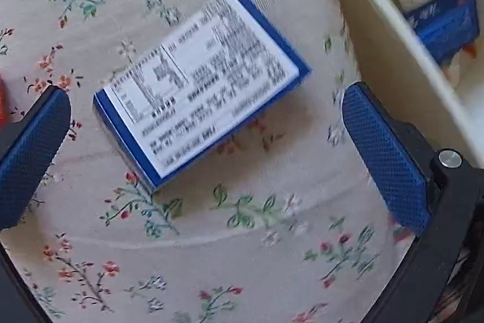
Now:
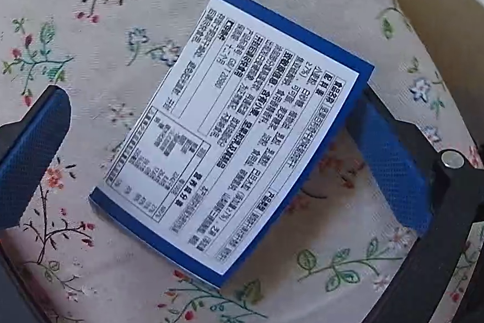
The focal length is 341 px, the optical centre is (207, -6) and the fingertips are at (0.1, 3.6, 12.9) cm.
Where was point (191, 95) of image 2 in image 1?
[187, 46]
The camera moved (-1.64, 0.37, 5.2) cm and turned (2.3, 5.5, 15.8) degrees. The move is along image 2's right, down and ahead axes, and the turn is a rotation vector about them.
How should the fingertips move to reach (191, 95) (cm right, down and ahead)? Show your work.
In image 1: (187, 46)
Lens distortion: small
With the camera's turn undone = (187, 46) rotated by (-2.3, -5.5, -15.8) degrees = (171, 69)
Parallax in y = 69 - 95 = -26 px
Pixels from centre = 69 - (-6) = 75 px
Depth = (focal length × move down - pixels from centre × move ahead) / parallax = (341 × 0.37 - 75 × 5.2) / (-26) = (126.17 - 390) / (-26) = -263.83 / (-26) = 10.1 cm
Right of the camera = (x - centre x) × depth / focal length = (191 - 207) × 10.1 / 341 = -0.5 cm
Down from the camera = (y - centre y) × depth / focal length = (95 - (-6)) × 10.1 / 341 = 3.0 cm
Offset = (right, down, depth) - fingertips = (-0.5, 3.0, 10.1) - (0.1, 3.6, 12.9) = (-0.6, -0.6, -2.8) cm
Between the fingers? maybe
